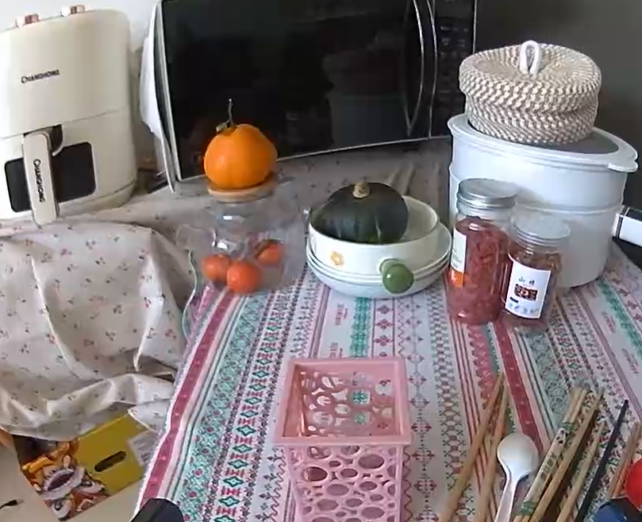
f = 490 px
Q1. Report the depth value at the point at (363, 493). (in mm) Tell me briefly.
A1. From the viewpoint of this photo, the point at (363, 493) is 271 mm away.

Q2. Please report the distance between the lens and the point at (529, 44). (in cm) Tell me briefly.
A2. From the lens, the point at (529, 44) is about 49.8 cm away.

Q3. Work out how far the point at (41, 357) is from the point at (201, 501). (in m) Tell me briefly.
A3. Taking depth into account, the point at (41, 357) and the point at (201, 501) are 0.408 m apart.

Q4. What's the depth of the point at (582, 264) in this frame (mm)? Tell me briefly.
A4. In camera coordinates, the point at (582, 264) has a depth of 520 mm.

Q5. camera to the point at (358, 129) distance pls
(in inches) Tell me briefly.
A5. The z-distance from the camera to the point at (358, 129) is 27.2 in.

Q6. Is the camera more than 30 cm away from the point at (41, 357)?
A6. yes

